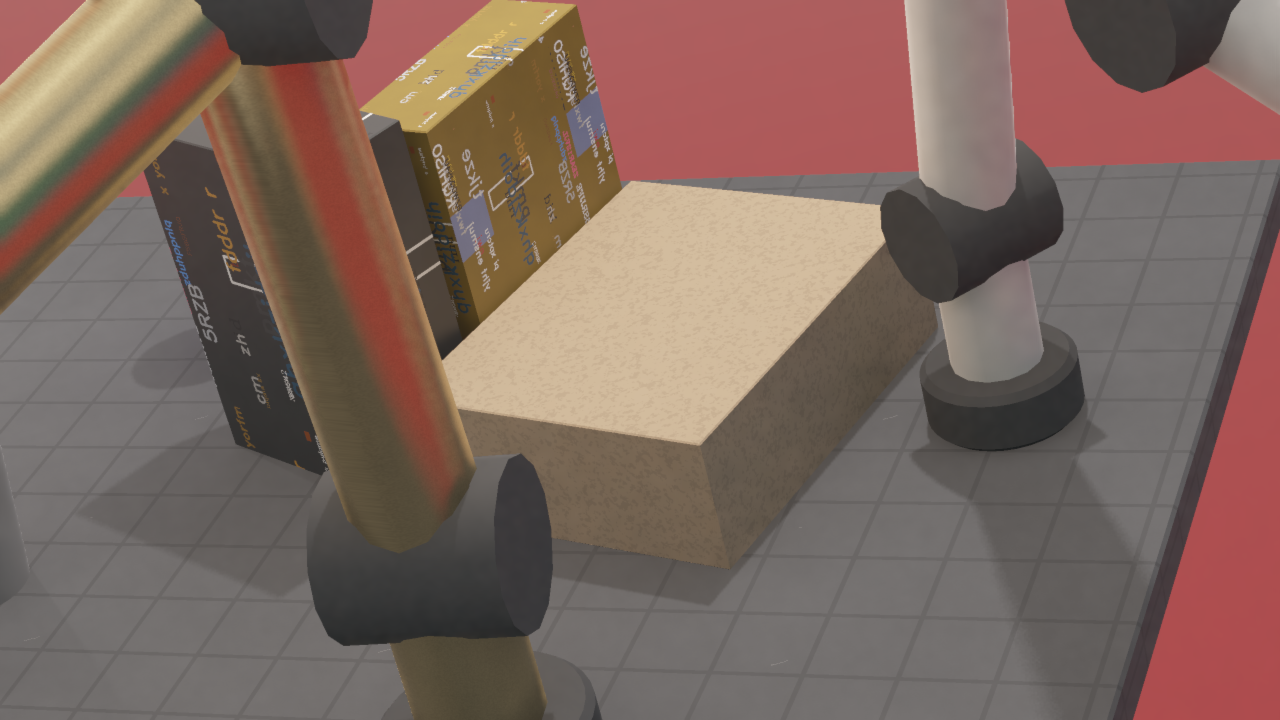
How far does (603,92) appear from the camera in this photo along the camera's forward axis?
4.053 metres

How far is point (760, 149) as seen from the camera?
381.2 cm

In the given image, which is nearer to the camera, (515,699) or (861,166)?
(515,699)

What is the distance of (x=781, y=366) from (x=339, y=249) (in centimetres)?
38.0

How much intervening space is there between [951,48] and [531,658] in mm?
365

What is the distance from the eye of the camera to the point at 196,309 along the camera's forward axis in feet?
5.753

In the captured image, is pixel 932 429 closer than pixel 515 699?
No

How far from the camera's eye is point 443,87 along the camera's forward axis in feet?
5.535

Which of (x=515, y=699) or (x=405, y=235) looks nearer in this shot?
(x=515, y=699)

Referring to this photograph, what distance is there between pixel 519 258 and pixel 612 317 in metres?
0.082

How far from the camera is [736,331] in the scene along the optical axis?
1.633m

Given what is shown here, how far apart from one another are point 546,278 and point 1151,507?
1.252 ft

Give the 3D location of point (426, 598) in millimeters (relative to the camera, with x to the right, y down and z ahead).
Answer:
(-97, 108, 1377)

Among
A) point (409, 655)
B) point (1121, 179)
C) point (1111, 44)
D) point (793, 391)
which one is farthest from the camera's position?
point (1121, 179)

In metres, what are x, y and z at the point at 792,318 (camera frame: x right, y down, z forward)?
(0.082, -0.022, 1.632)

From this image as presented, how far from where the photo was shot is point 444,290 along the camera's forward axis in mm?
1682

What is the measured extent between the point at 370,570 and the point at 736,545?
0.270 metres

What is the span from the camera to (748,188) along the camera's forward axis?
1944 mm

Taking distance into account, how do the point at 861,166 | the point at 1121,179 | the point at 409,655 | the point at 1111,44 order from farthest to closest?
the point at 861,166, the point at 1121,179, the point at 409,655, the point at 1111,44

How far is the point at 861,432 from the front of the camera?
1671 mm

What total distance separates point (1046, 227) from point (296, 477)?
467 millimetres

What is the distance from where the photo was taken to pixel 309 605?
164.2 cm

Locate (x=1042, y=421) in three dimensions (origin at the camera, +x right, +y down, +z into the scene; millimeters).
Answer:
(214, 33, 1615)
